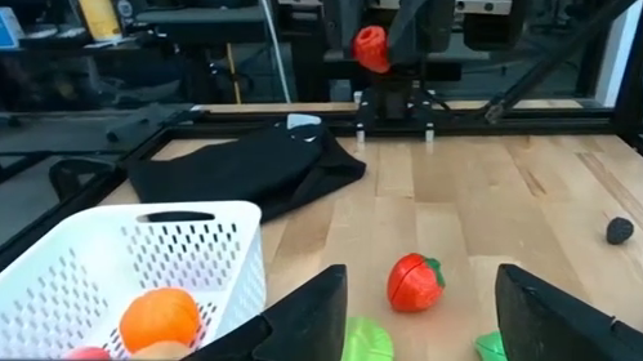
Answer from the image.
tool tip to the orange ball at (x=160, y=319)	9.7 in
